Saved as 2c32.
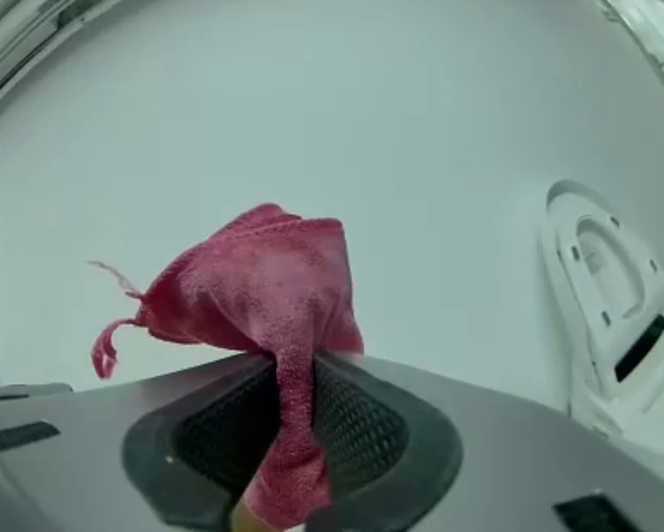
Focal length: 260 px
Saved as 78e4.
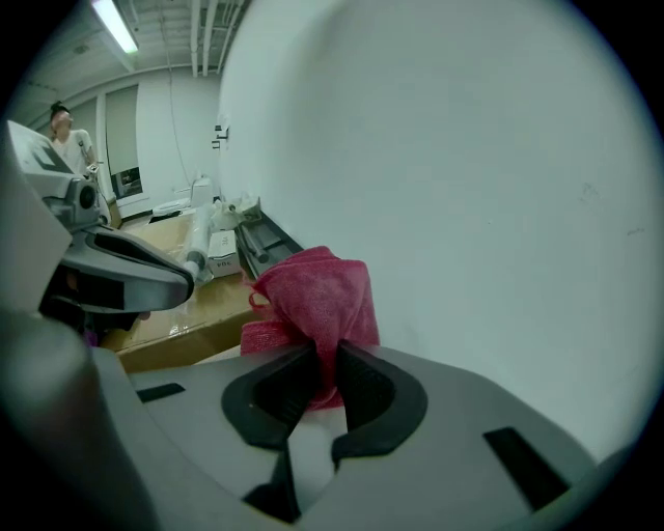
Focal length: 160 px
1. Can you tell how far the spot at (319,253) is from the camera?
Approx. 120 mm
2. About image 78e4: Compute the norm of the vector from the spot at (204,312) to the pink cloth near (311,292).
Approx. 228 mm
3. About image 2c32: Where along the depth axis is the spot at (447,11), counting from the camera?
Approx. 709 mm
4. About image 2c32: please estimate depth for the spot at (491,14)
Approx. 720 mm
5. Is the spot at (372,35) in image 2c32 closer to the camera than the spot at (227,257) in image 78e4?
No
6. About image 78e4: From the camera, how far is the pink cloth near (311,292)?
Approx. 103 mm
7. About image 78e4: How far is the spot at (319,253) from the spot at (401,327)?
Approx. 124 mm
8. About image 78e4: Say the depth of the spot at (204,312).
Approx. 209 mm
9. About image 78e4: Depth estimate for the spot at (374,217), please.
Approx. 152 mm
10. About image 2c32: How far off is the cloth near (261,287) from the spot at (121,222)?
Approx. 837 mm
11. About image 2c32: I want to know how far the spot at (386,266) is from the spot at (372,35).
Approx. 798 mm
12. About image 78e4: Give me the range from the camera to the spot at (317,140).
Approx. 186 mm
